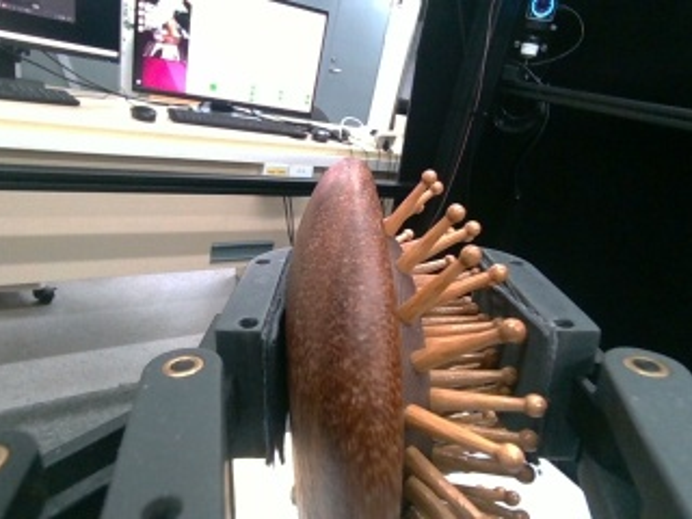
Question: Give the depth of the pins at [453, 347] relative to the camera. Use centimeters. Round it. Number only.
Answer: 9

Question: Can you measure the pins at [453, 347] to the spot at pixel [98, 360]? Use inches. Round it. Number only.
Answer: 62

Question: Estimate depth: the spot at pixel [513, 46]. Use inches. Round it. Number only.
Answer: 49

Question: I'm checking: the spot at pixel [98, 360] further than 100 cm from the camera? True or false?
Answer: true

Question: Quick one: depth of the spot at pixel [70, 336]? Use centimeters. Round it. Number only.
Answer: 150

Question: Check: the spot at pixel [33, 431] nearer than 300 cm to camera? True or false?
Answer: true

